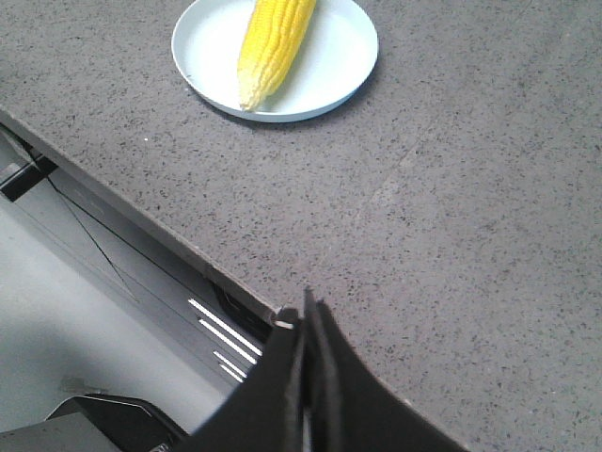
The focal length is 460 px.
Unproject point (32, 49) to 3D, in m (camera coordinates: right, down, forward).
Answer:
(-0.245, -0.152, 0.431)

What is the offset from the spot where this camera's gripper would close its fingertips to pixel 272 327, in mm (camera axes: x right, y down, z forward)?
(-22, 50, 222)

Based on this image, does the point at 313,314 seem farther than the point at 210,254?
No

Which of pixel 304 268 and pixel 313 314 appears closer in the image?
pixel 313 314

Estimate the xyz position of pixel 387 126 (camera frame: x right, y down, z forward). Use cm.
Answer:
(7.6, -7.5, 39.7)

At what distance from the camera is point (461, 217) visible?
1.152 ft

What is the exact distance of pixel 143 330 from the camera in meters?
1.05

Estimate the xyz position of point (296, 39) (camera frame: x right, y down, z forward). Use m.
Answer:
(-0.001, -0.150, 0.398)

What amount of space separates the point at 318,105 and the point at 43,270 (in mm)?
989

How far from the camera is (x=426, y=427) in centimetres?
6.6

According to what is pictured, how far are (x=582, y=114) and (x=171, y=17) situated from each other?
0.39 m

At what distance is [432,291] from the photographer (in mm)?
319

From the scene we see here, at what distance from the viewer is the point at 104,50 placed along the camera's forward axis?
17.06 inches

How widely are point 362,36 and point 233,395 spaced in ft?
1.37

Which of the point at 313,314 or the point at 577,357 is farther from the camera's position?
the point at 577,357

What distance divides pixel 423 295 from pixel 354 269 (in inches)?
1.96

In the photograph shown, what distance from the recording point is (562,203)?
14.21 inches

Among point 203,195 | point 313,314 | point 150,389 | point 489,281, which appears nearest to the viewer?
point 313,314

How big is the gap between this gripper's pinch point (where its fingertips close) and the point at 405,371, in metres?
0.20

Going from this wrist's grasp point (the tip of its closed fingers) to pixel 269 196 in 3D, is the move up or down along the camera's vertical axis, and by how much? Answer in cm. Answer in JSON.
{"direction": "up", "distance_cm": 4.6}

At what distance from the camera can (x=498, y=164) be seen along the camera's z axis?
37.9cm

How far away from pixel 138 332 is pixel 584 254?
0.94 meters

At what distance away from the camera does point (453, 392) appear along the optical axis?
28.5 cm

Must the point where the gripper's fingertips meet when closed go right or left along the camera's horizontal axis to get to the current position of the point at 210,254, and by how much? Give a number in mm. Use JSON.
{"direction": "left", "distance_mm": 65}

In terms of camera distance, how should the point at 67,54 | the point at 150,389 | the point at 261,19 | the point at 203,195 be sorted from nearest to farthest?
the point at 203,195, the point at 261,19, the point at 67,54, the point at 150,389

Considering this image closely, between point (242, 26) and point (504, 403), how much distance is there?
385mm

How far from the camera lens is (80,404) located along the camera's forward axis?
0.96 metres
